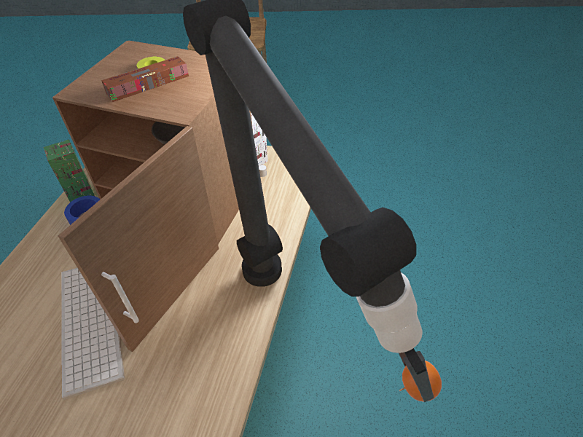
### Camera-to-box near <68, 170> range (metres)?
1.277 meters

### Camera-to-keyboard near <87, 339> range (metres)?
1.046 meters

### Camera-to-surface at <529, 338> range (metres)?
1.758 meters

